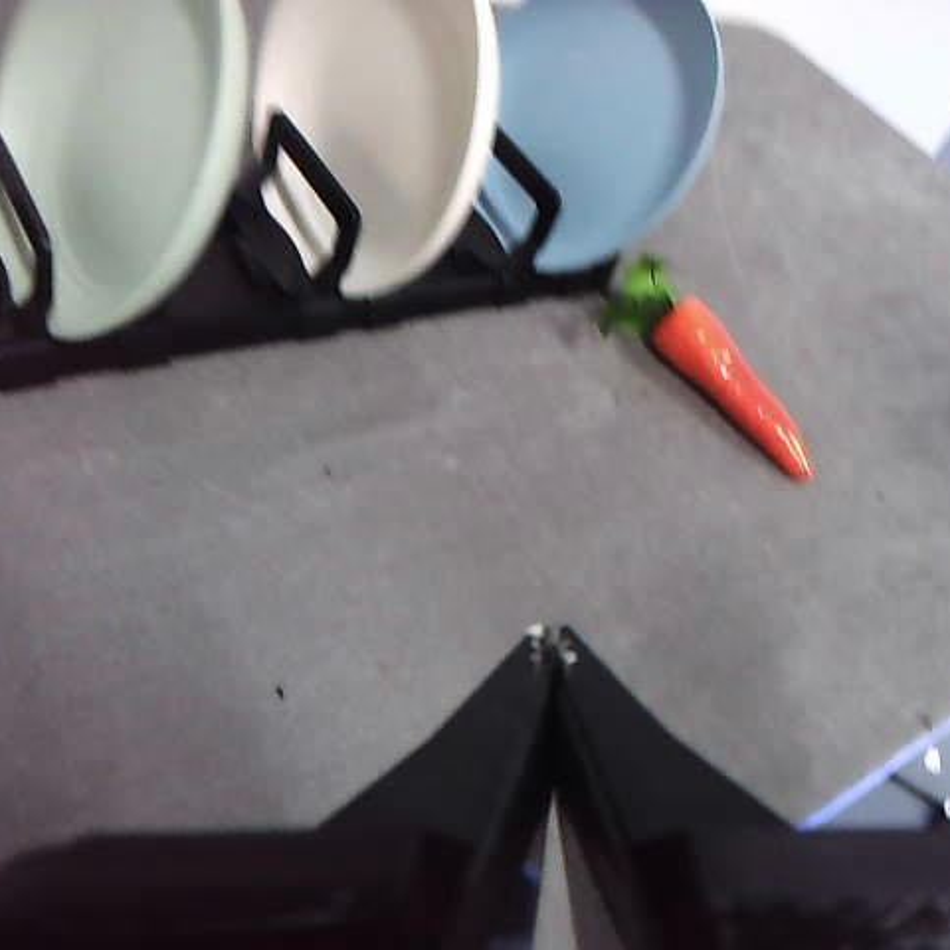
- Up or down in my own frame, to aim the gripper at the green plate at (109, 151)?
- Move the gripper up.
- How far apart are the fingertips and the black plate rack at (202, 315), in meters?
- 0.393 meters.
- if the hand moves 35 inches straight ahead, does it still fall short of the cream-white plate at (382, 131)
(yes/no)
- no
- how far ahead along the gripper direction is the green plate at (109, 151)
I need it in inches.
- Estimated 13.8 inches.
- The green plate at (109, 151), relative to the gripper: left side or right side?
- Left.
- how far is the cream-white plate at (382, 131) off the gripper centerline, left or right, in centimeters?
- I'd say 9.3 centimeters left.
